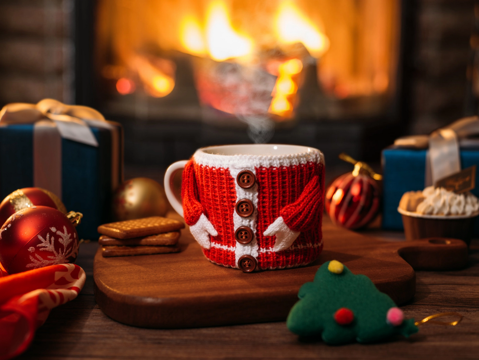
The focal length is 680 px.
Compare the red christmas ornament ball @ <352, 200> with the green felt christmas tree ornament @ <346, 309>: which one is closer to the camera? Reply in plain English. That's the green felt christmas tree ornament.
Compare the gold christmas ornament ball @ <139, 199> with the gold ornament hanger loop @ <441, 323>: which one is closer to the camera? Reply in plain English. That's the gold ornament hanger loop.
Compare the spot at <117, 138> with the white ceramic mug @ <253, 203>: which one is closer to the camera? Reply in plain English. That's the white ceramic mug @ <253, 203>.
